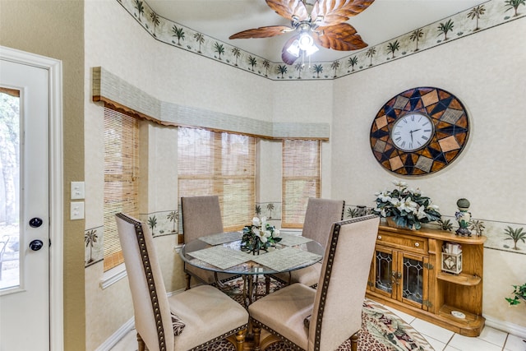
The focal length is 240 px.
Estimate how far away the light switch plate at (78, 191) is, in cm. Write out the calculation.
Opposite edges: (78, 181), (78, 199)
Physical size ≈ 12.5 cm
Size in pixels = 199 − 181 = 18 px
Depth = focal length × physical size / size in pixels = 240 × 12.5 / 18 = 166.7 cm
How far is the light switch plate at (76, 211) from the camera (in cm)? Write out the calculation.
Opposite edges: (77, 201), (77, 220)
Physical size ≈ 12.7 cm
Size in pixels = 220 − 201 = 19 px
Depth = focal length × physical size / size in pixels = 240 × 12.7 / 19 = 160.4 cm
